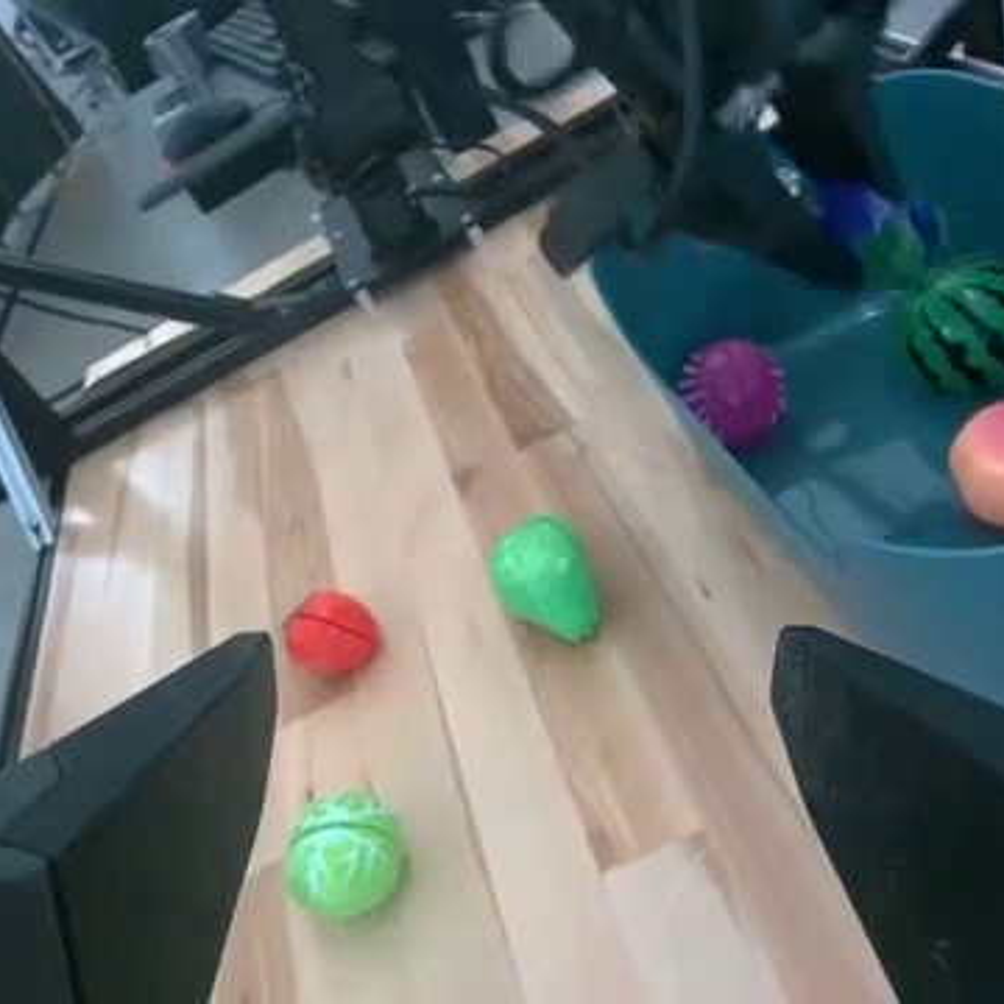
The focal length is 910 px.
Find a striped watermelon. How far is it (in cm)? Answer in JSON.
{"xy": [974, 316], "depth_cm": 39.8}
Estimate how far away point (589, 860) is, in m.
0.355
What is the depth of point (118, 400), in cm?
80.9
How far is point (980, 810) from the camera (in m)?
0.071
